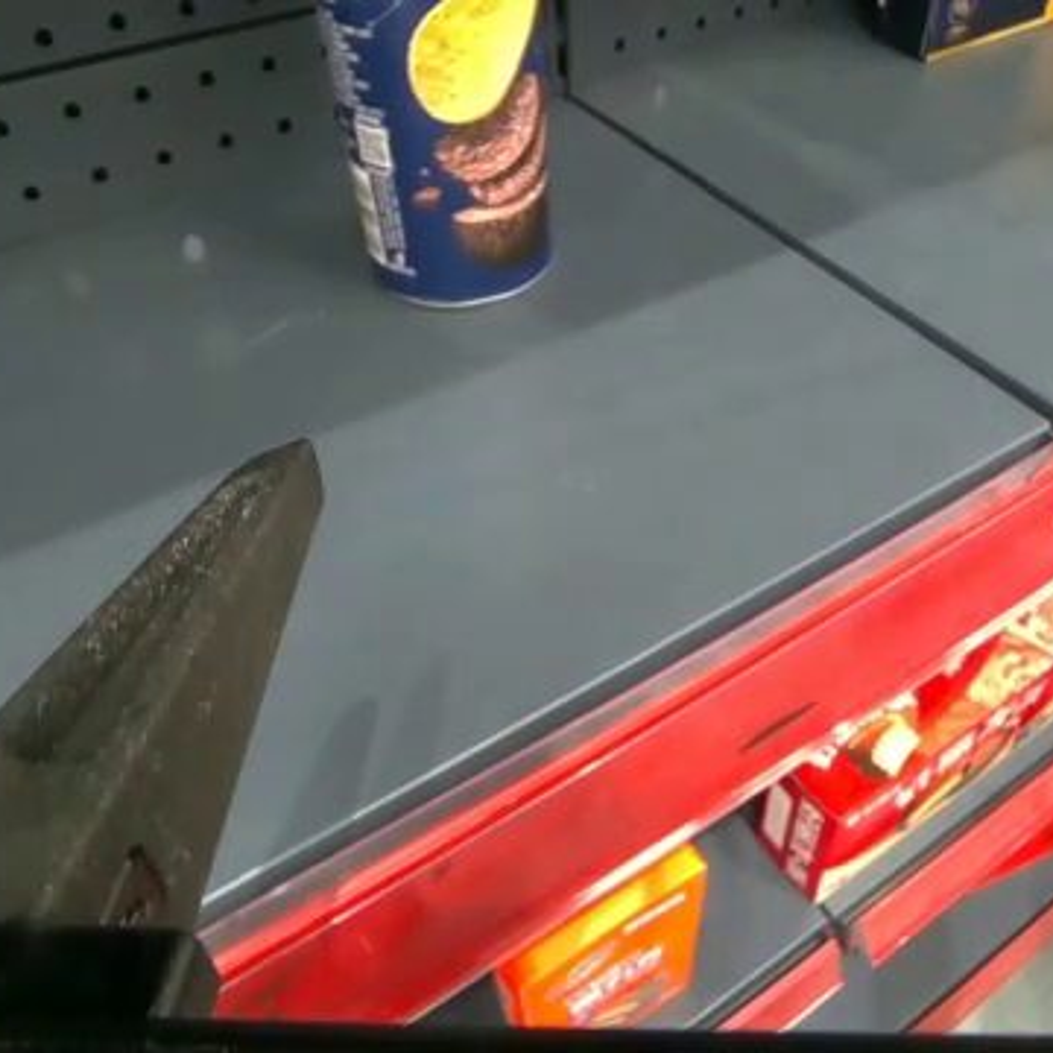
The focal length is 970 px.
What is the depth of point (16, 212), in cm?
31.2
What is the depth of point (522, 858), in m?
0.214
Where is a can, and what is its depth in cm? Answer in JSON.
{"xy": [434, 59], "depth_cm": 24.8}
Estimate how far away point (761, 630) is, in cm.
22.6
